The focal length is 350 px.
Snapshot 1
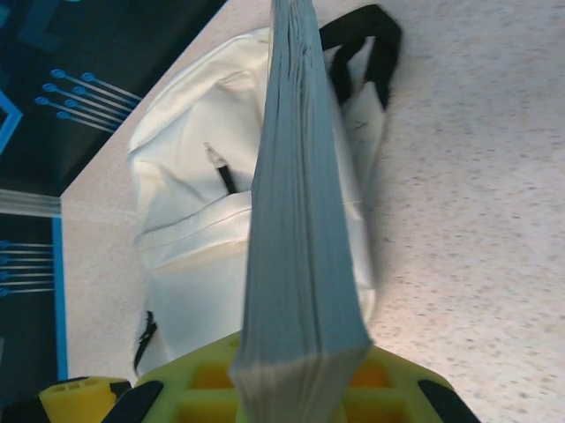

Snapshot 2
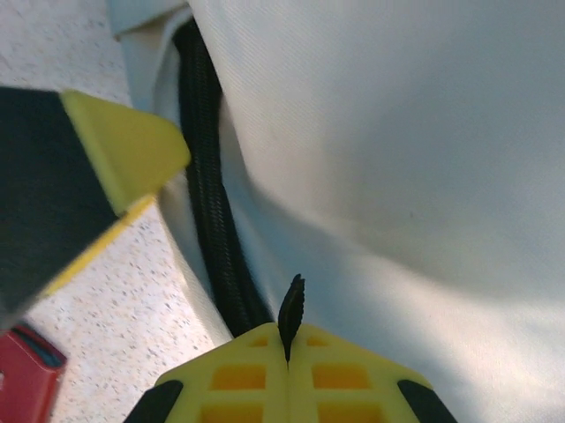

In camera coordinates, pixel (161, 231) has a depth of 238 millimeters.
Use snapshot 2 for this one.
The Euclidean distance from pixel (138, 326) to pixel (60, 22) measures 228 millimeters.
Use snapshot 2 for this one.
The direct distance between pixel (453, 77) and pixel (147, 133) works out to 135 millimeters.
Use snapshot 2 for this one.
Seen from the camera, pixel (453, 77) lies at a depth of 157 millimeters.
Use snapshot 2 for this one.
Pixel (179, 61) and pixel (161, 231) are 113 millimeters apart.
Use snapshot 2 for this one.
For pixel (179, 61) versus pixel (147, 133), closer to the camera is pixel (147, 133).
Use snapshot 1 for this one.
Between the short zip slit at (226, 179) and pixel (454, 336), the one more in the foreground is pixel (454, 336).
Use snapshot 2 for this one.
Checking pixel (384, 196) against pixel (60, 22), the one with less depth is pixel (384, 196).
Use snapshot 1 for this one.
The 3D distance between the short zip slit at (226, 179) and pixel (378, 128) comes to 151 millimeters.
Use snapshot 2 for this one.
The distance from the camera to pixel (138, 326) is 261 millimeters.
